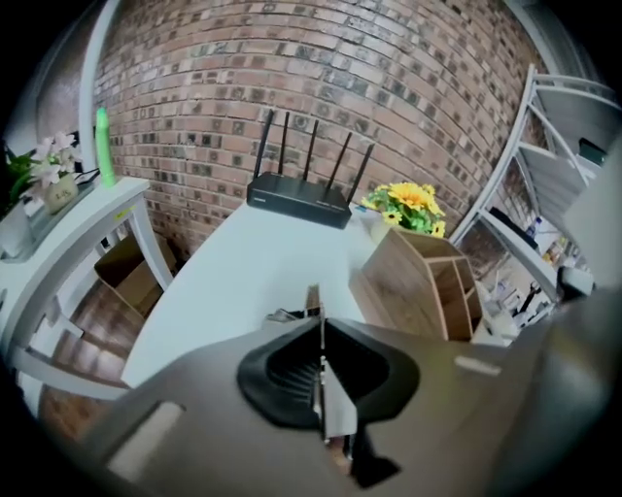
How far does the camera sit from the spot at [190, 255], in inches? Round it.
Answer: Approximately 30 inches.
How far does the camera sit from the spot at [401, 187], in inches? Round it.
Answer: Approximately 11 inches.
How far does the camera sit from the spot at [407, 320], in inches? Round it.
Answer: Approximately 5 inches.
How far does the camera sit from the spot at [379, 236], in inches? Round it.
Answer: Approximately 13 inches.
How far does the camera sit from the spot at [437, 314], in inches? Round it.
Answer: Approximately 4 inches.
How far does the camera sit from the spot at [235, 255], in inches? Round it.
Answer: Approximately 8 inches.
